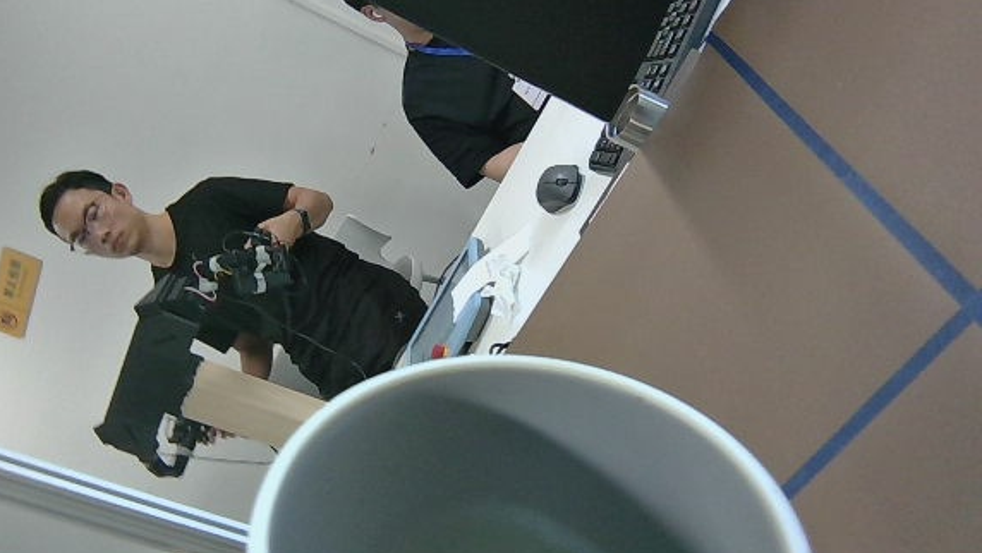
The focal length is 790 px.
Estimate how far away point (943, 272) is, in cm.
36.9
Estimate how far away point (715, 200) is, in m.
0.58
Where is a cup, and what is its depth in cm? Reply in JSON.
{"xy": [479, 519], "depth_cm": 16.2}
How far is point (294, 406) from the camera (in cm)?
176.1
